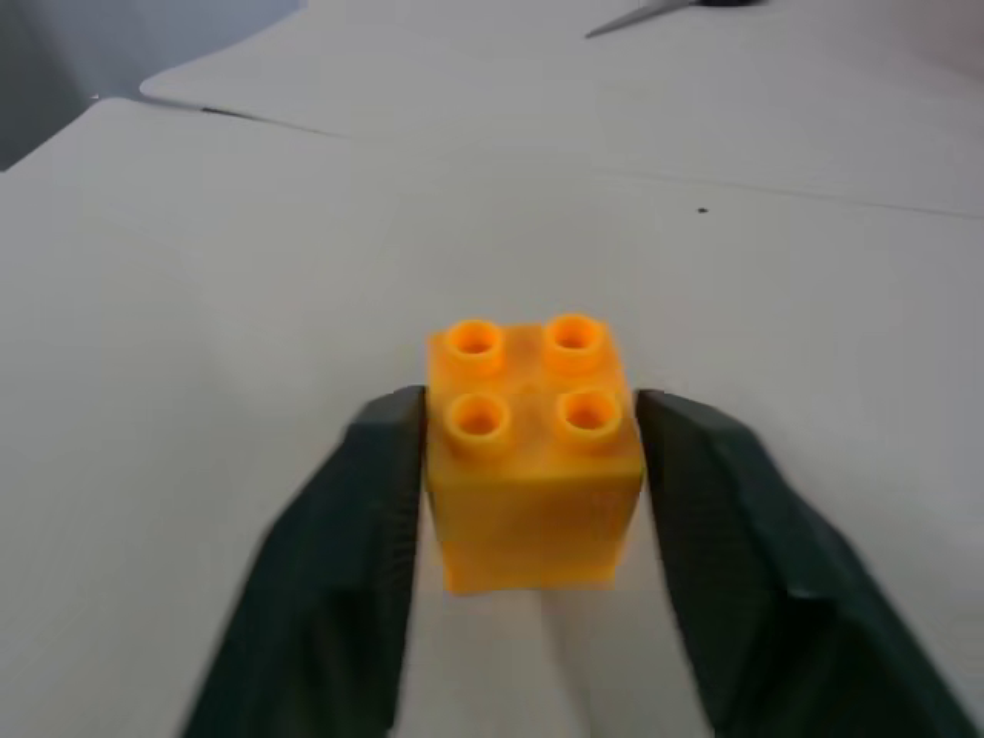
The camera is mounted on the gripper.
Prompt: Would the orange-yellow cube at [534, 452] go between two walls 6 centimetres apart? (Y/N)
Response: Y

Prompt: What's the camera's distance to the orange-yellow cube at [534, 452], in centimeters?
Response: 9.0

